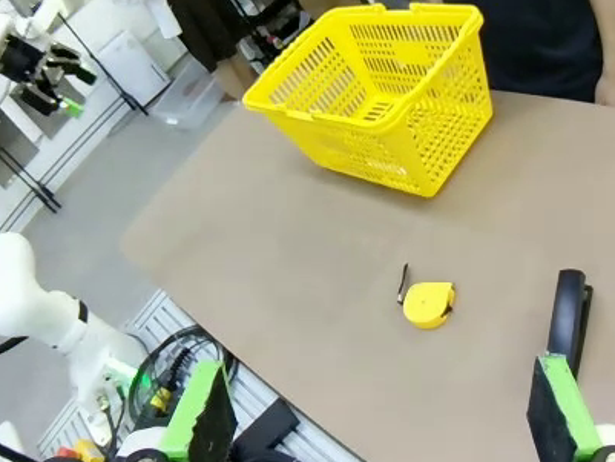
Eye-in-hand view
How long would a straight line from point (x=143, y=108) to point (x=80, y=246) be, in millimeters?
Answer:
around 1418 millimeters
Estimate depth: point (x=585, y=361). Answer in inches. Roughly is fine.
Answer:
around 21 inches
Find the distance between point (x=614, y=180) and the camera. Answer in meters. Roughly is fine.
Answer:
around 0.64 meters
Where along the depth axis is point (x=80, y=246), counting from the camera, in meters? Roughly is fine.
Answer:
around 3.62 meters
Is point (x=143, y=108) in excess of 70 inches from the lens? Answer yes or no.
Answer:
yes
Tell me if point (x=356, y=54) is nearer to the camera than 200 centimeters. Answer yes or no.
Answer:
yes
